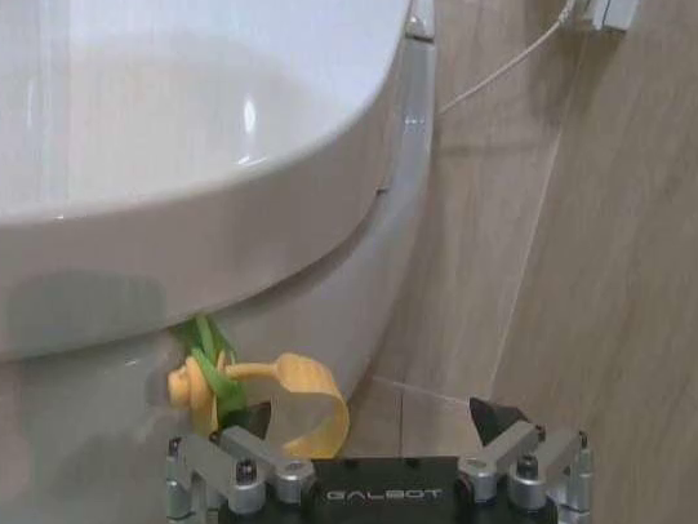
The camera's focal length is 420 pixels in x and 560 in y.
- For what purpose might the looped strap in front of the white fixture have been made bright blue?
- The looped strap is not blue; it is yellow.
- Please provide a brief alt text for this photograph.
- A robotic gripper is positioned before a white toilet with a yellow and green attachment at its edge.
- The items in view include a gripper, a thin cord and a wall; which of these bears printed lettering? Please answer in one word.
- Gripper
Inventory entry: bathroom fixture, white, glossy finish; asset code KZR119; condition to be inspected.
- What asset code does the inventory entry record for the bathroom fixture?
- The recorded asset code is KZR119.
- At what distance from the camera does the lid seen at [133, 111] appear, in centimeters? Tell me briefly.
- I'd estimate 21 centimetres.
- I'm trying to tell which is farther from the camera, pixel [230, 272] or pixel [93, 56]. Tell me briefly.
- Pixel [93, 56], by depth.
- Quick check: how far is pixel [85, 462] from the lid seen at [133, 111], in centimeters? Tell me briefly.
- approx 12 centimetres
